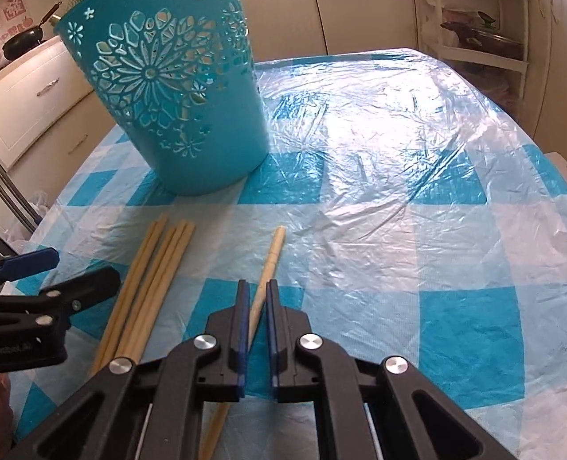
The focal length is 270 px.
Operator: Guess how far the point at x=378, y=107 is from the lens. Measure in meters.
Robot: ~0.224 meters
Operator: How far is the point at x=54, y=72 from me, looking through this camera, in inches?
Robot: ~28.1 inches
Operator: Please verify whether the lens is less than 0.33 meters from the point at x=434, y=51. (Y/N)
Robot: N
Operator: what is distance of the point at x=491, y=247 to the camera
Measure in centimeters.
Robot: ~11.6 centimeters
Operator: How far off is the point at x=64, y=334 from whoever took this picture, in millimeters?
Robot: ~77 millimeters
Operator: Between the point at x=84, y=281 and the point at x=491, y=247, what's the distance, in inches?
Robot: ~8.5 inches
